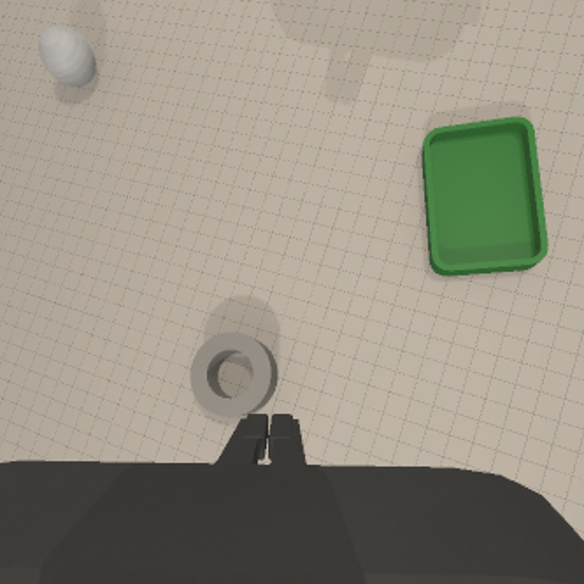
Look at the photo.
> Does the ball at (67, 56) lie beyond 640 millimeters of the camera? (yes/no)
no
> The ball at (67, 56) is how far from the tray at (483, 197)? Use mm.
329 millimeters
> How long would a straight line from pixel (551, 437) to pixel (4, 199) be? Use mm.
454 millimeters
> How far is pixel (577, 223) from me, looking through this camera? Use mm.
245 millimeters
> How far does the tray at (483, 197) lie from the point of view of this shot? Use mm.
259 millimeters
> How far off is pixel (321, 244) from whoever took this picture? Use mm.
276 millimeters
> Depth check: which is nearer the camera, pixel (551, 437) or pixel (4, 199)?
pixel (551, 437)
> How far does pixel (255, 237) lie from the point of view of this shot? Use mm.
289 millimeters
